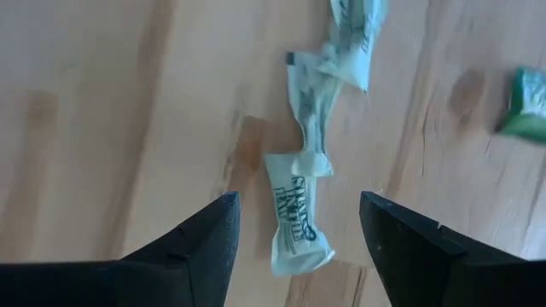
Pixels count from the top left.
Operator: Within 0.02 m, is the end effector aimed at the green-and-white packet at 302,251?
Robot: No
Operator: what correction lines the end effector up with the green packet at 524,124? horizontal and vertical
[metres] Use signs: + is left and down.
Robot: -0.117, -0.021
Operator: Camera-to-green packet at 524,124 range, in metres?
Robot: 0.141
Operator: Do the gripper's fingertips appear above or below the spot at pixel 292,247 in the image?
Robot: Above
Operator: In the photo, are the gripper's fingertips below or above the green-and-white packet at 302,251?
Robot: Above
